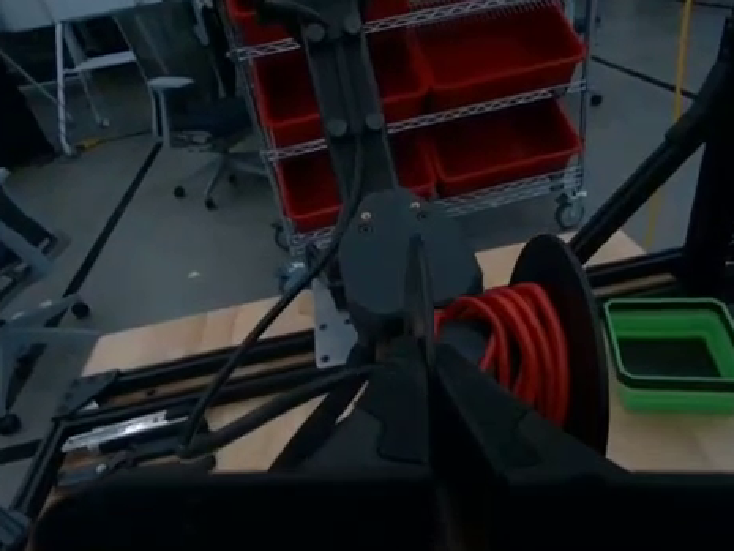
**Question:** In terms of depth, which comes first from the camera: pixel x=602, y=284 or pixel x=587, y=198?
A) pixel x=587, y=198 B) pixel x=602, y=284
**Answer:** B)

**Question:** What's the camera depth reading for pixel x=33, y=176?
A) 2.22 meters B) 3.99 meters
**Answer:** B)

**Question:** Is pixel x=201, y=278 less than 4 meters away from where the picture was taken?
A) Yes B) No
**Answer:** A)

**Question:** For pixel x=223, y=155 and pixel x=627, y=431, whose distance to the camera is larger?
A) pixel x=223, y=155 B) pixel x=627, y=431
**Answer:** A)

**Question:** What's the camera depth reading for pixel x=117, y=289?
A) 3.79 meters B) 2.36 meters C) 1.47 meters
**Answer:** B)

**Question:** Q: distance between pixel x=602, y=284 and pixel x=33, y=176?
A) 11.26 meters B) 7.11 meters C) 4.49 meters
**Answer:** C)

